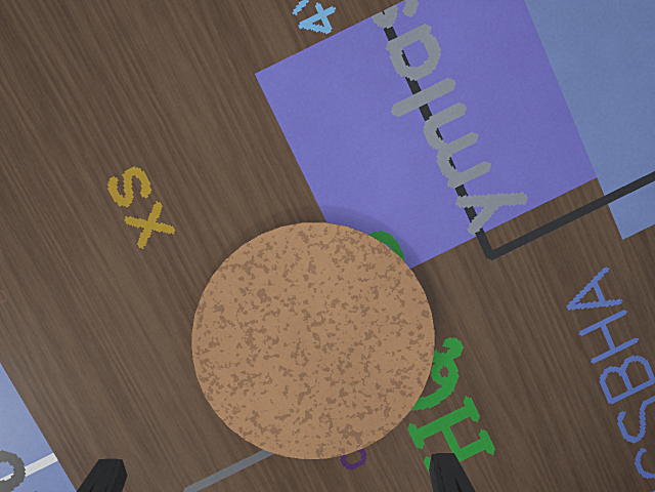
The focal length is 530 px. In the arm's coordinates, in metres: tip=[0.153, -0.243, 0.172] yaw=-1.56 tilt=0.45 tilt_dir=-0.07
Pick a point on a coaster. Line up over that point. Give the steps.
Coaster: at (312, 340)
Going straight down, the gripper lands at: (287, 345)
Error right in the picture ≈ 0.010 m
Error up in the picture ≈ 0.002 m
Picture right, in the arm's axes = (cos(yaw), sin(yaw)) = (cos(-1.56), sin(-1.56)) = (0.011, -1.000)
Picture up, in the arm's axes = (-sin(yaw), cos(yaw)) = (1.000, 0.011)
Move = error right * picture right + error up * picture up = 0.010 * (0.011, -1.000) + 0.002 * (1.000, 0.011) = (0.002, -0.010) m
New position = tip + move = (0.153, -0.243) + (0.002, -0.010) = (0.155, -0.253) m
Distance to move = sqrt(0.002^2 + (-0.010)^2) = 0.010 m
Lined up before the move (within 0.02 m)? 0.010 < 0.02, so yes
